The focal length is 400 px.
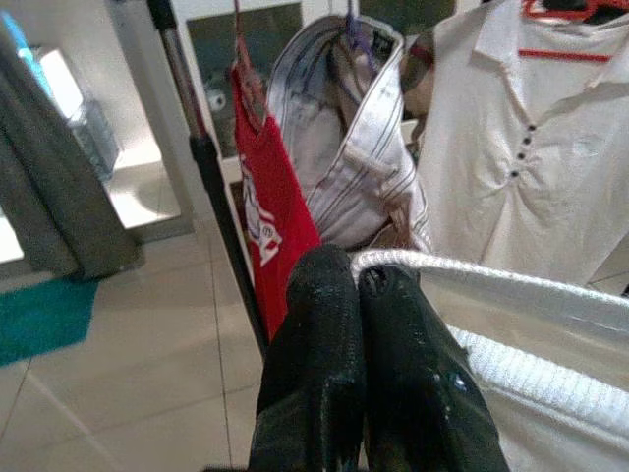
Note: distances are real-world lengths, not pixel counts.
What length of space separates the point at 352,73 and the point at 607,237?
0.46 metres

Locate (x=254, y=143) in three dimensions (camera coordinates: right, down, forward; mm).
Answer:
(-74, -109, 464)

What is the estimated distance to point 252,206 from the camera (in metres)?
0.50

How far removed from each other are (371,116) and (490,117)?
335 millimetres

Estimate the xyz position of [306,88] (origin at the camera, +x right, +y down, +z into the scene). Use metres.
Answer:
(-0.015, -0.193, 0.522)

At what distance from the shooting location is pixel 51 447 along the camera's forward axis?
2.970ft

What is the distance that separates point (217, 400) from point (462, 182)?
73.9 cm

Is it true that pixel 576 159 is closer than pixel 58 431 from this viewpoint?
Yes

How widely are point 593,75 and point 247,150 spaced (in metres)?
0.44

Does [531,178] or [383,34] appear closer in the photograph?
[383,34]

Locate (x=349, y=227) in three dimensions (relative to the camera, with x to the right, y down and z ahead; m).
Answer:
(0.035, -0.010, 0.441)

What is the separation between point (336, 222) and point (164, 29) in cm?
26.2

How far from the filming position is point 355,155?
13.69 inches

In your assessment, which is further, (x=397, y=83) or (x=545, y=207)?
(x=545, y=207)

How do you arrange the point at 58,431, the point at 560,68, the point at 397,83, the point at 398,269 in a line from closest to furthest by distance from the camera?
the point at 398,269 → the point at 397,83 → the point at 560,68 → the point at 58,431

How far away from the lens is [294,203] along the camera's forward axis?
15.17 inches

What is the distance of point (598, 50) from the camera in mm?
489

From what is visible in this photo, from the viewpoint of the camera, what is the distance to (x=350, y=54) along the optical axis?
1.488 feet

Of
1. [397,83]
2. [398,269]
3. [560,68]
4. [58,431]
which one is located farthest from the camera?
[58,431]

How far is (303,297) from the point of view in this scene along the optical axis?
2.92 inches

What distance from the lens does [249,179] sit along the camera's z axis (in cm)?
50.0

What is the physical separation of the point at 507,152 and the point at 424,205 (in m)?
0.32

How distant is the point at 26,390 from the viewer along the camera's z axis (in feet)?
3.32
